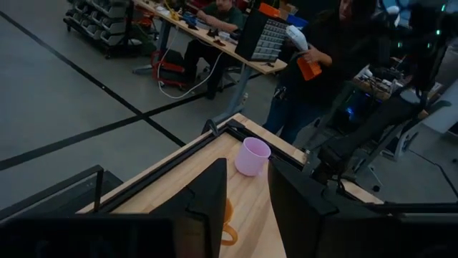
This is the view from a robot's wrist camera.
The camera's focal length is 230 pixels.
Operator: How far does the hand have to reach forward to get level with the orange mug @ 232,232?
Robot: The approach-axis offset between the TCP and the orange mug @ 232,232 is 24.1 centimeters.
Operator: Which way, and how far, should the hand shift sideways to be centered on the orange mug @ 232,232?
Robot: The side-to-side move that centers the gripper on the orange mug @ 232,232 is 0.7 centimeters left.
